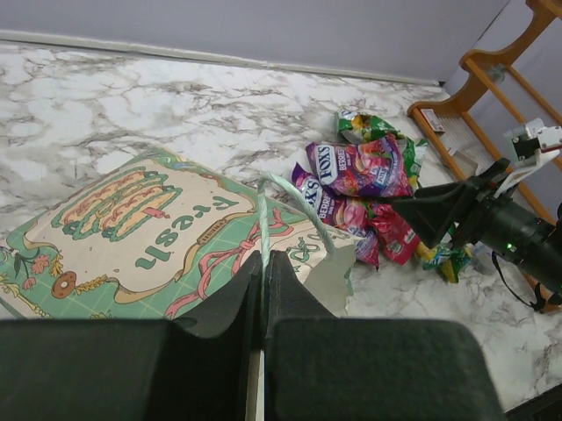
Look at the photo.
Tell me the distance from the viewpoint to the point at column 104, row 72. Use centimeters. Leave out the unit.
57
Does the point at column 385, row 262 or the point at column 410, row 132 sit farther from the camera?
point at column 410, row 132
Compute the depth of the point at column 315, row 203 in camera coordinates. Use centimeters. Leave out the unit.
53
